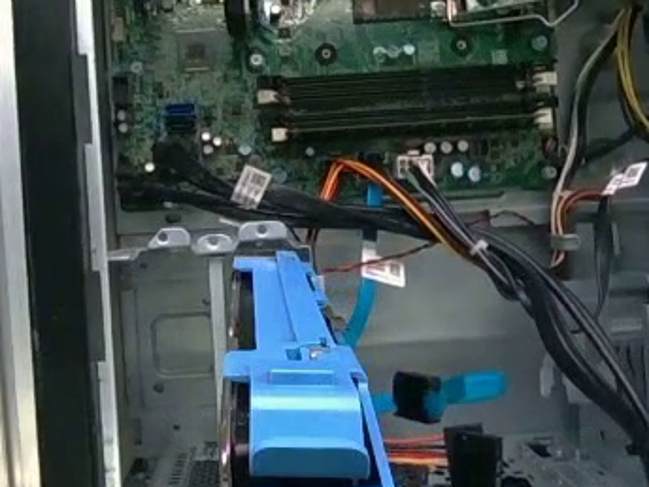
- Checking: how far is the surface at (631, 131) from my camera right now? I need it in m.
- 0.425 m
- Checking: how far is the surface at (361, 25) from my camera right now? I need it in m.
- 0.412 m
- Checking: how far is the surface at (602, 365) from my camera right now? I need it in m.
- 0.333 m
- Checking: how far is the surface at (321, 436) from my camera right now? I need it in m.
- 0.116 m
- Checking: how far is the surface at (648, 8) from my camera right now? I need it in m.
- 0.422 m
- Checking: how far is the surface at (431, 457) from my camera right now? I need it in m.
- 0.328 m
